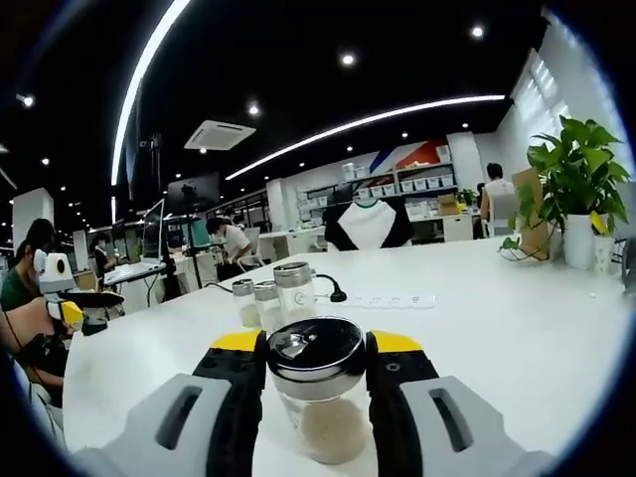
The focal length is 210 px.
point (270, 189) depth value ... 5.631 meters.
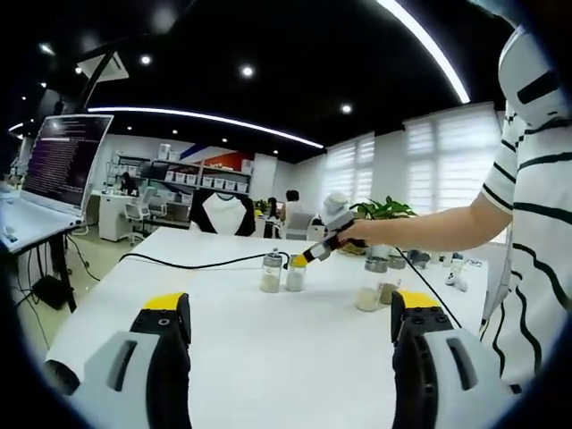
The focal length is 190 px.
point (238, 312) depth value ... 0.303 meters.
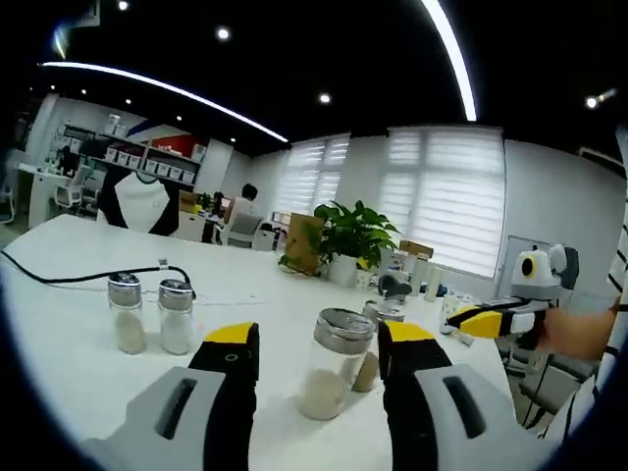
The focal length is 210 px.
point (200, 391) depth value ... 0.042 meters.
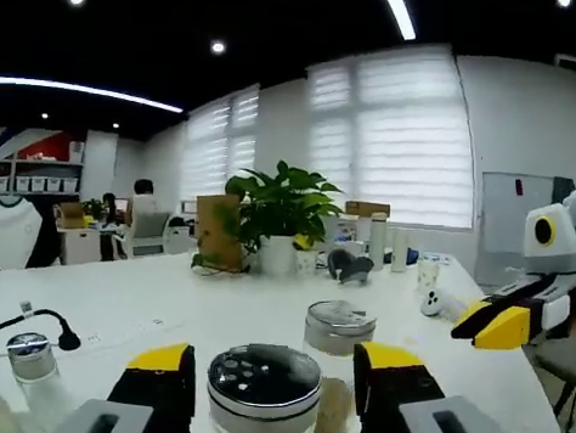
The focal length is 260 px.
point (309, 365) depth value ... 0.106 meters.
